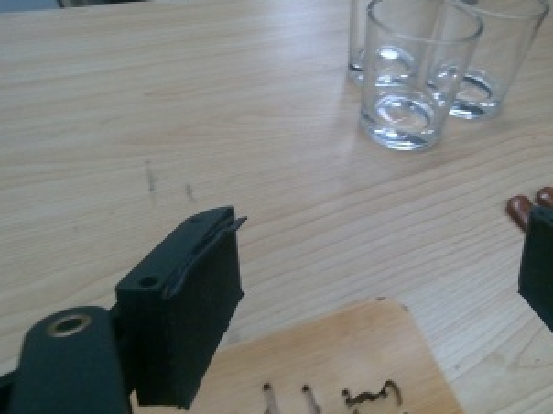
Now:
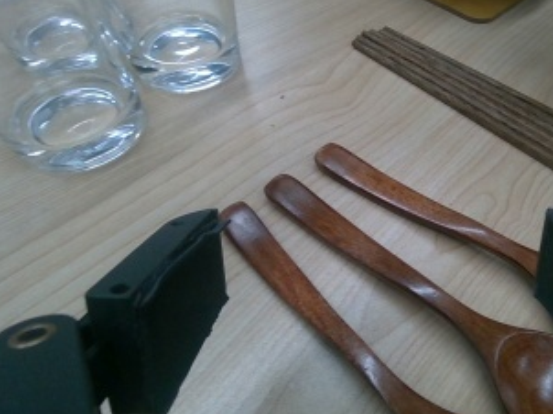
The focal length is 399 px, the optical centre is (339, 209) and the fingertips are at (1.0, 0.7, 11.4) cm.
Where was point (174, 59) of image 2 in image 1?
[457, 94]
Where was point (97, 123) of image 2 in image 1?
[410, 122]
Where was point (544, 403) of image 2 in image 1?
out of view
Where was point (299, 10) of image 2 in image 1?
[537, 80]
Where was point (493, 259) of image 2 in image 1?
out of view
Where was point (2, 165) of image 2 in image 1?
[353, 133]
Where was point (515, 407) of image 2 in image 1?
out of view
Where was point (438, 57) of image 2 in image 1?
out of view
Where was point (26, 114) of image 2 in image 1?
[377, 101]
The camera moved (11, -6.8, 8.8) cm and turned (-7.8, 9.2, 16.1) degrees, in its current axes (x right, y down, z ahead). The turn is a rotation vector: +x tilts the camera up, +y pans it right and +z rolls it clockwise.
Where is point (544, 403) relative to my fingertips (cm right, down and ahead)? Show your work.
In image 1: out of view, so can't triangulate
Estimated depth ~ 13.1 cm
Right of the camera = (x - centre x) * depth / focal length = (544 - 339) * 13.1 / 399 = 6.7 cm
Down from the camera = (y - centre y) * depth / focal length = (403 - 209) * 13.1 / 399 = 6.4 cm
Offset = (right, down, depth) - fingertips = (6.7, 6.4, 13.1) - (1.0, 0.7, 11.4) = (5.7, 5.7, 1.7) cm
If I closed now, would that point be between the fingertips? no
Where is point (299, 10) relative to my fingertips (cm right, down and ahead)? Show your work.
In image 1: (537, 80)
Lens distortion: small
Without the rotation = (537, 80) rotated by (7.8, -9.2, -16.1) degrees = (423, -16)
Shift in x = 423 - 299 = 124 px
Pixels from centre = 423 - 339 = 84 px
Depth = (focal length * move right - pixels from centre * move ahead) / shift = (399 * 11 - 84 * 8.8) / 124 = (4389 - 739.2) / 124 = 3649.8 / 124 = 29.4 cm
Right of the camera = (x - centre x) * depth / focal length = (299 - 339) * 29.4 / 399 = -2.9 cm
Down from the camera = (y - centre y) * depth / focal length = (10 - 209) * 29.4 / 399 = -14.7 cm
Offset = (right, down, depth) - fingertips = (-2.9, -14.7, 29.4) - (1.0, 0.7, 11.4) = (-3.9, -15.4, 18.0) cm
If I closed now, would that point be between the fingertips? no
